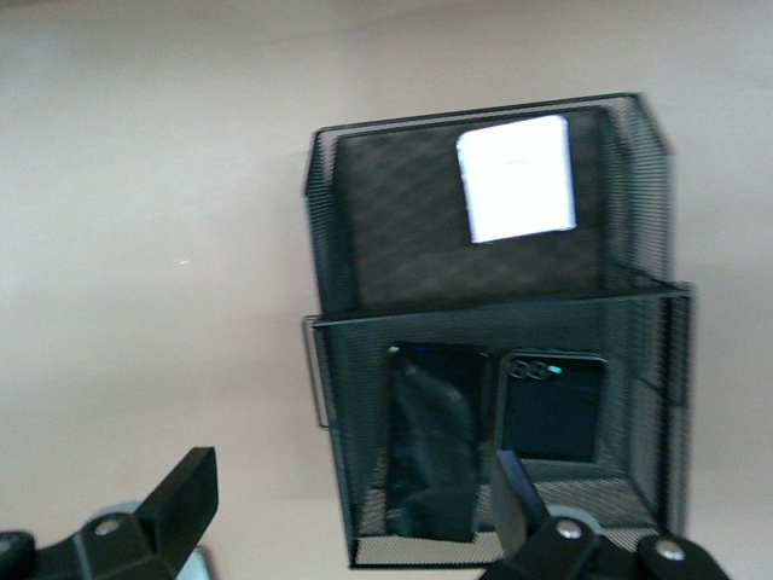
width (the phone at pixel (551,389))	69 mm.
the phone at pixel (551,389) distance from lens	321 mm.
